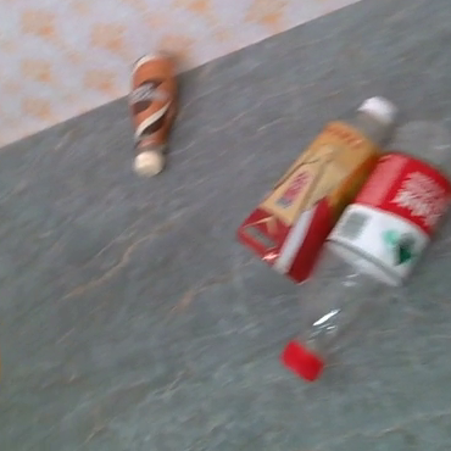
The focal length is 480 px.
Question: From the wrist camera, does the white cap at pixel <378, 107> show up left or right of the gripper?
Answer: For the white cap at pixel <378, 107>, it's right.

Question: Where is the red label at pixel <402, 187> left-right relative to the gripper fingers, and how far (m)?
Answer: Roughly 0.134 meters right for the red label at pixel <402, 187>.

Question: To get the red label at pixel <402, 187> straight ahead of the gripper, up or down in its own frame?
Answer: In the end effector's frame, the vertical direction toward the red label at pixel <402, 187> is down.

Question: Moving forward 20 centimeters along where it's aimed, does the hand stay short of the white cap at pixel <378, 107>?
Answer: yes

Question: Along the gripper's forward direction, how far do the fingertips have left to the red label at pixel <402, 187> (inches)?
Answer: About 10.1 inches along the axis.

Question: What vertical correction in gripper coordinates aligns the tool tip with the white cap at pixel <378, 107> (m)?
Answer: The gripper's vertical error to the white cap at pixel <378, 107>, expressed in its own frame, is 0.071 meters down.

